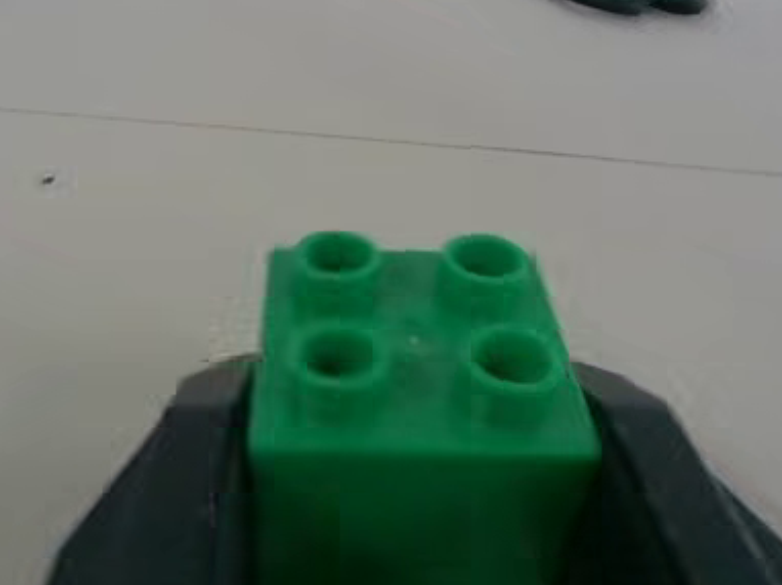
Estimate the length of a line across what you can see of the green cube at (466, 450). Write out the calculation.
Actual size ≈ 3.1 cm
Endpoints: (248, 450), (600, 450)
Size in pixels = 600 - 248 = 352 px
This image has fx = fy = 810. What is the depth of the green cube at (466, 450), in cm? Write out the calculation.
Depth = focal length · actual size / size in pixels = 810 · 3.1 / 352 = 7.1 cm
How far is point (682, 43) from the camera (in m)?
0.295
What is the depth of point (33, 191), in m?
0.166
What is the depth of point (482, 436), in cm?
7.2
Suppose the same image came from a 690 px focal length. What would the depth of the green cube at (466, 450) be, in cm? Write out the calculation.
Depth = focal length · actual size / size in pixels = 690 · 3.1 / 352 = 6.1 cm
